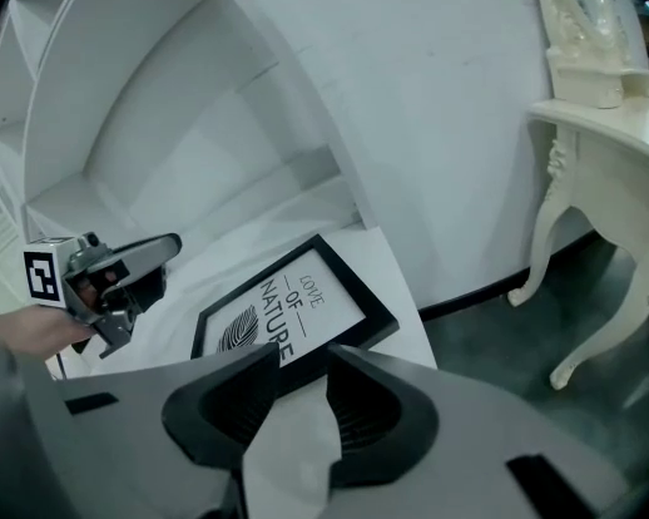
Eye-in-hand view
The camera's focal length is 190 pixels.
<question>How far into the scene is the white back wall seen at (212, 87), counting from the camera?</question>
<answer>26.1cm.</answer>
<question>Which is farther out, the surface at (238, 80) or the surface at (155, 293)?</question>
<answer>The surface at (238, 80).</answer>
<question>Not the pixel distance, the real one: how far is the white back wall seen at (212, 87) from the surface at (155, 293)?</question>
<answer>41.3cm.</answer>
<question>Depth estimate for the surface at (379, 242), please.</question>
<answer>20.4cm.</answer>
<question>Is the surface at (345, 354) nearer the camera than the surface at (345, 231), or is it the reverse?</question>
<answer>The surface at (345, 354).</answer>
